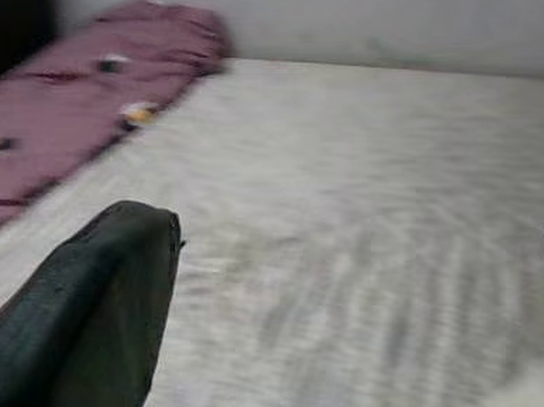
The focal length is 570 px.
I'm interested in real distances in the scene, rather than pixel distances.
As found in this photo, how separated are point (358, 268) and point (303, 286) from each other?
0.263 feet

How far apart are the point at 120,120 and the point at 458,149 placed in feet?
2.24

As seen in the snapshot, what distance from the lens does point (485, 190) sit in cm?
89.9

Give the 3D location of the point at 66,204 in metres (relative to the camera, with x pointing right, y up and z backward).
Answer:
(-0.331, -0.002, -0.966)

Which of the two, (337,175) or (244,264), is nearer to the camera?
(244,264)

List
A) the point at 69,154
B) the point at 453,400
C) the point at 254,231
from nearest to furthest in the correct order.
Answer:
1. the point at 453,400
2. the point at 254,231
3. the point at 69,154

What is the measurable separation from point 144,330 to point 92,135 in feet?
3.65

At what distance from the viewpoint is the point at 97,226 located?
0.09 meters

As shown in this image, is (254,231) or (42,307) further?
(254,231)

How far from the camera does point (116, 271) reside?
0.244 feet

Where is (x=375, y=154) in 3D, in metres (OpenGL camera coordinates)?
(0.190, 0.090, -1.035)

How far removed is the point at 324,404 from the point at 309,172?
0.48m

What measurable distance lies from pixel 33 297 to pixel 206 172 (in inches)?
37.73

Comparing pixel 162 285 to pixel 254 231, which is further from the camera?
pixel 254 231

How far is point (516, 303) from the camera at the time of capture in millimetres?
680

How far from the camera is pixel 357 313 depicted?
2.260 ft

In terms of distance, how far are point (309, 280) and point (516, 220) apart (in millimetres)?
334

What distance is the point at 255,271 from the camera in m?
0.78

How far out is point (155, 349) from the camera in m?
0.10

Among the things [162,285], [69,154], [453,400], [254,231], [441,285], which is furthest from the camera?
[69,154]

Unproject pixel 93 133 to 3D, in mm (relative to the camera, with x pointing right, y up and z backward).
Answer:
(-346, 139, -1153)

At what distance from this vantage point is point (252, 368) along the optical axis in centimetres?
63.2

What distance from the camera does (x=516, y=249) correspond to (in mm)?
769
